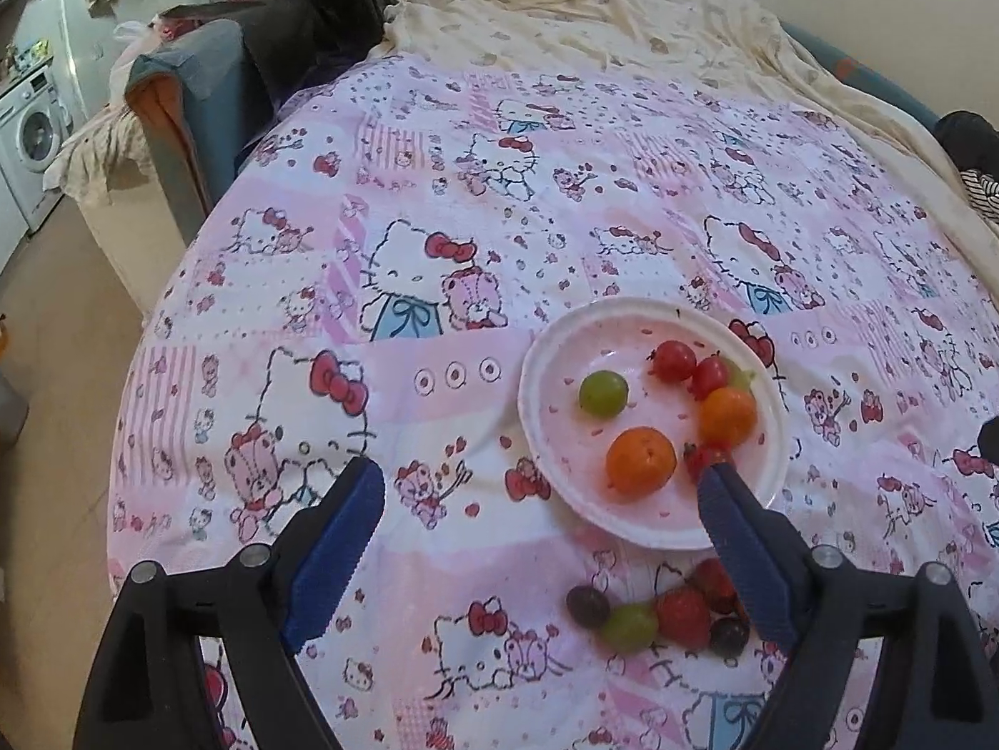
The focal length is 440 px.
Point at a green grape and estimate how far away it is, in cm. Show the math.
Position in the image: (603, 393)
Edges: (597, 419), (609, 370)
Apparent span = √((609 - 597)² + (419 - 370)²) = 50 px
Actual span ≈ 3.4 cm
Depth = focal length × actual span / apparent span = 440 × 3.4 / 50 = 29.9 cm
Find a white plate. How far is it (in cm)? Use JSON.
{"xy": [537, 401], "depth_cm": 28.5}
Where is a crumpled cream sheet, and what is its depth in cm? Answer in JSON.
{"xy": [607, 23], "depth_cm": 103.1}
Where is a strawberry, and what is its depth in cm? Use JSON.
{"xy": [683, 615], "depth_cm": 20.5}
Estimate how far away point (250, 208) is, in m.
0.307
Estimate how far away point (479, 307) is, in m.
0.322
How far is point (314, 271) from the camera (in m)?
0.304
